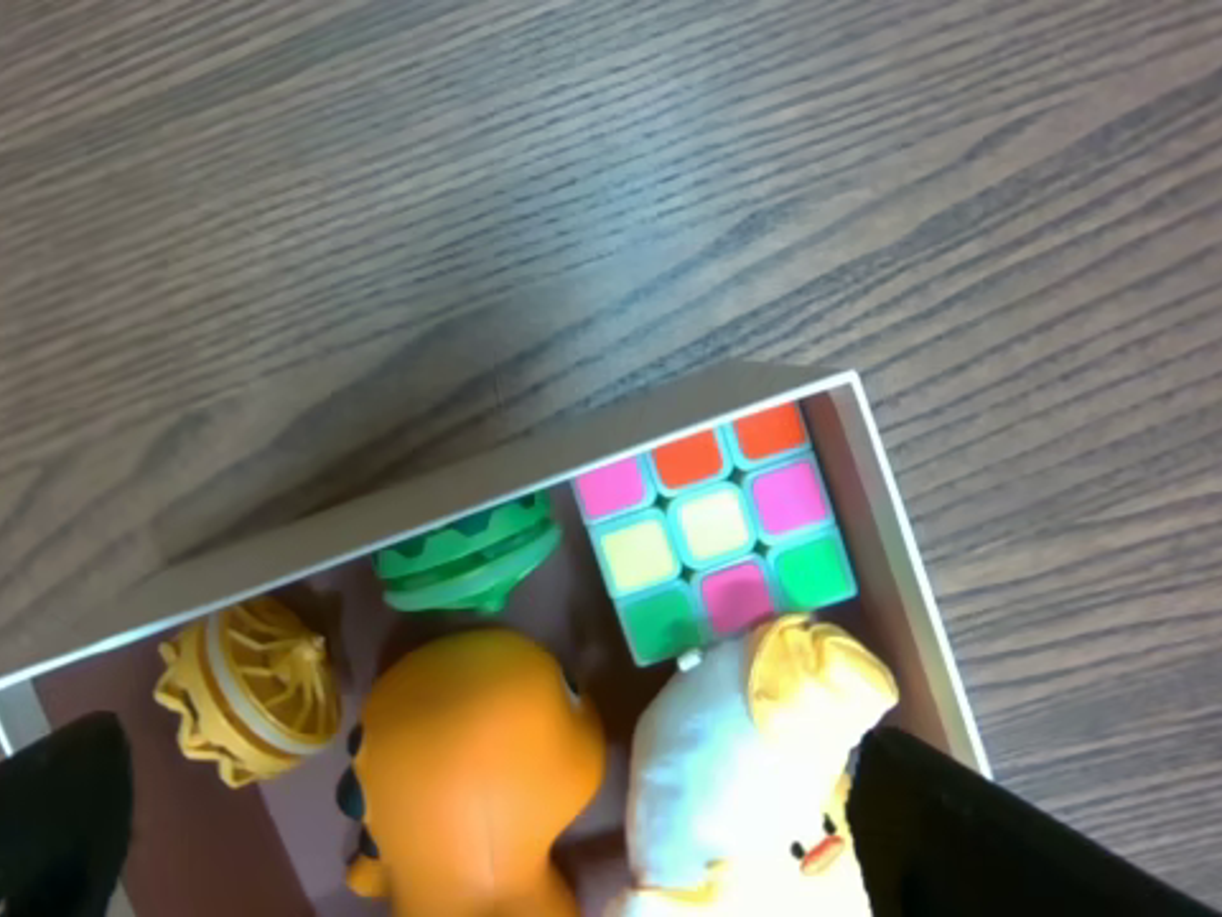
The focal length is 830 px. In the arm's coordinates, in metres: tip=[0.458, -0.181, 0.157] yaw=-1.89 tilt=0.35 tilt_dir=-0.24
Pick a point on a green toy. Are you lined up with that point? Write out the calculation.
Green toy: at (456, 569)
Where the gripper would land: (504, 548)
Error right in the image ≈ -0.011 m
Error up in the image ≈ -0.005 m
Image right, in the arm's axes = (cos(yaw), sin(yaw)) = (cos(-1.89), sin(-1.89)) = (-0.314, -0.949)
Image up, in the arm's axes = (-sin(yaw), cos(yaw)) = (0.949, -0.314)
Move = error right × image right + error up × image up = -0.011 × (-0.314, -0.949) + (-0.005) × (0.949, -0.314) = (-0.001, 0.012) m
Goal = tip + move = (0.458, -0.181) + (-0.001, 0.012) = (0.457, -0.169) m
Distance to move = √((-0.001)² + 0.012²) = 0.012 m
Lined up (within 0.02 m)? 0.012 < 0.02, so yes
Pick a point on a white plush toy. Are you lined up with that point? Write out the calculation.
White plush toy: at (752, 727)
Where the gripper would land: (504, 548)
Error right in the image ≈ 0.057 m
Error up in the image ≈ -0.034 m
Image right, in the arm's axes = (cos(yaw), sin(yaw)) = (cos(-1.89), sin(-1.89)) = (-0.314, -0.949)
Image up, in the arm's axes = (-sin(yaw), cos(yaw)) = (0.949, -0.314)
Move = error right × image right + error up × image up = 0.057 × (-0.314, -0.949) + (-0.034) × (0.949, -0.314) = (-0.050, -0.043) m
Goal = tip + move = (0.458, -0.181) + (-0.050, -0.043) = (0.408, -0.224) m
Distance to move = √((-0.050)² + (-0.043)²) = 0.066 m
Lined up (within 0.02 m)? 0.066 ≥ 0.02, so no
